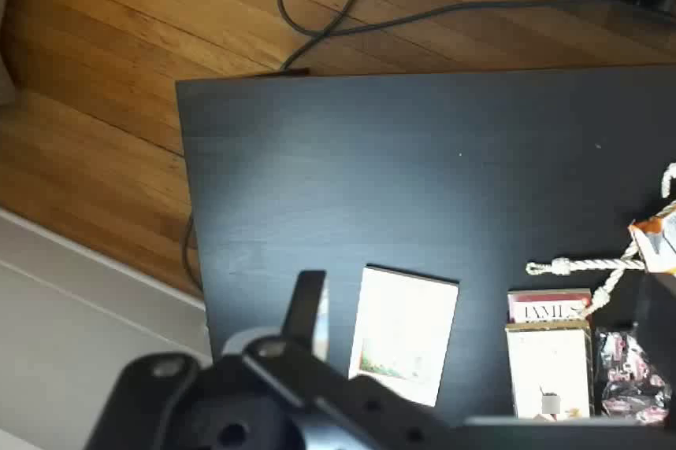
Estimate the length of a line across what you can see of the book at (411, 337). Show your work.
True span ~ 13.6 cm
Edge pixels: (355, 326), (447, 345)
Apparent span = sqrt((447 - 355)**2 + (345 - 326)**2) = 94 px
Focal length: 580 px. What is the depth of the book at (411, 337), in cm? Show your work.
Distance from the camera = focal length * true span / apparent span = 580 * 13.6 / 94 = 83.9 cm
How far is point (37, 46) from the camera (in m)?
1.342
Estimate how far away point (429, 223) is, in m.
0.785
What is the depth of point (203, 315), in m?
1.482
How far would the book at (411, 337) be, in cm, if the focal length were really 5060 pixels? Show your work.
Distance from the camera = focal length * true span / apparent span = 5060 * 13.6 / 94 = 732.1 cm
